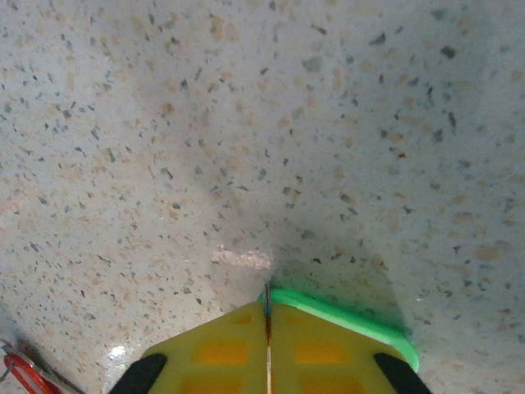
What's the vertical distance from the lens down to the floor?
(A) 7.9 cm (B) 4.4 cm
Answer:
A
